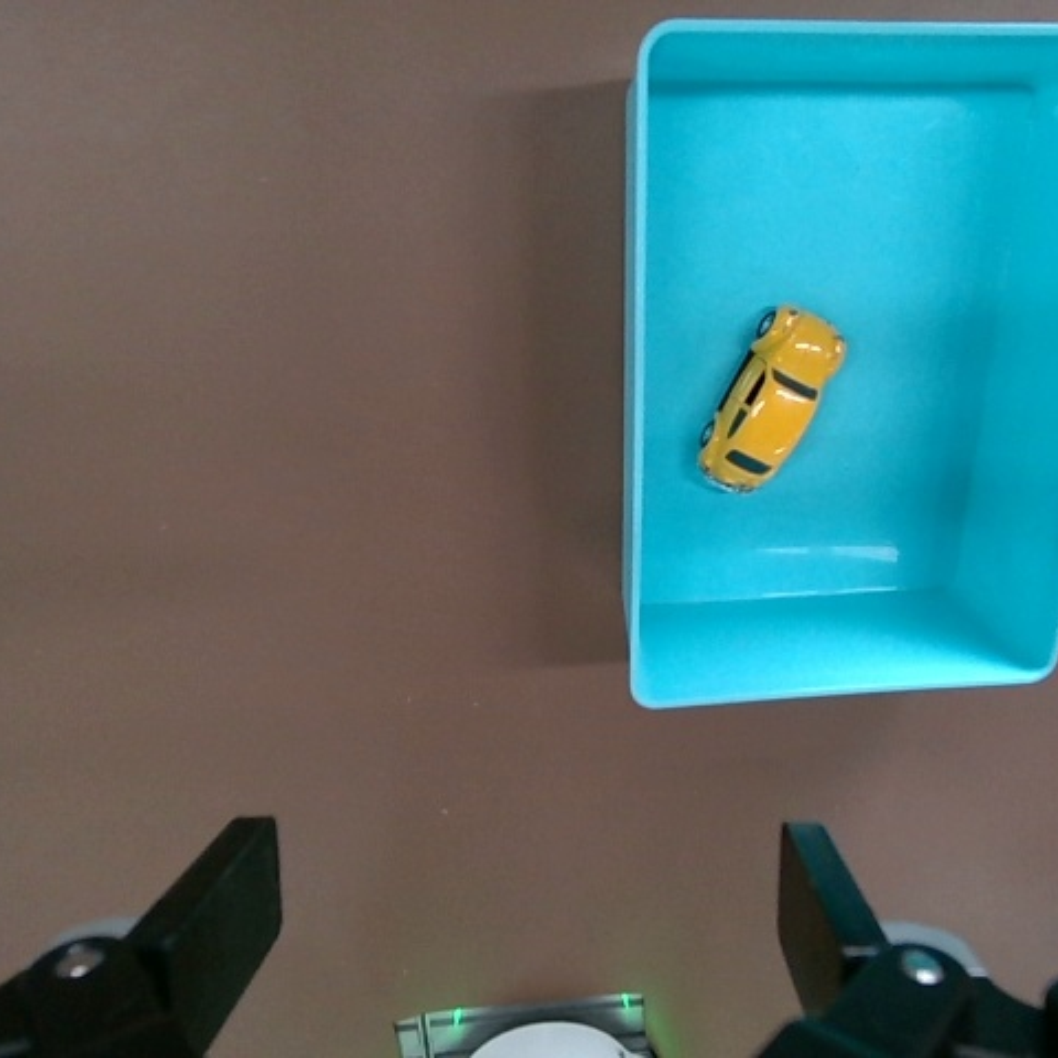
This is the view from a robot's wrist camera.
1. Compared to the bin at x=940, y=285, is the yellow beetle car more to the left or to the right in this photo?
left
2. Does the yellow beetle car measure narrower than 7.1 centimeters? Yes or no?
yes
